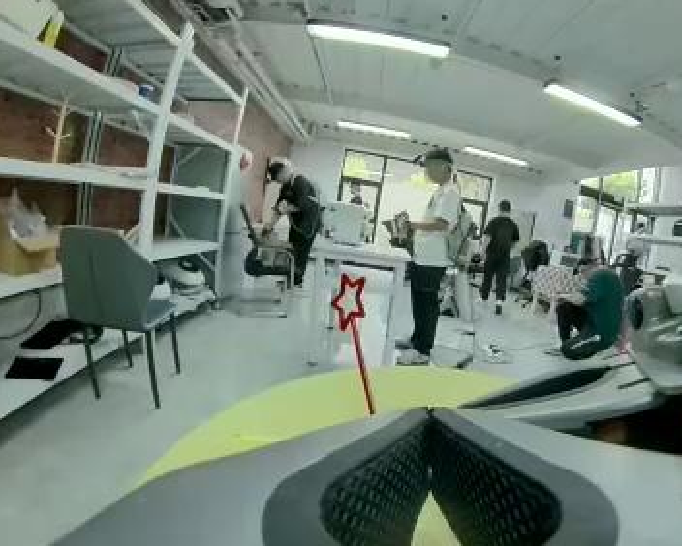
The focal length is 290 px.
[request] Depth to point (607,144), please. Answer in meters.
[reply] about 3.26 m
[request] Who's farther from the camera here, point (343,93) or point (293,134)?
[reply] point (293,134)
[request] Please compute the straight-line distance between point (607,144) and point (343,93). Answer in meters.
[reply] about 4.52 m
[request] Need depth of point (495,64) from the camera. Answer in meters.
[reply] about 2.29 m
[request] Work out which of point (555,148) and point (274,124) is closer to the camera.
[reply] point (555,148)
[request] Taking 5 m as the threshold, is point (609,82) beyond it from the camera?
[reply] no
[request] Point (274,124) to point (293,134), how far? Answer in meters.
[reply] about 0.54 m
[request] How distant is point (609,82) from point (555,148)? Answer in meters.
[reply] about 2.26 m
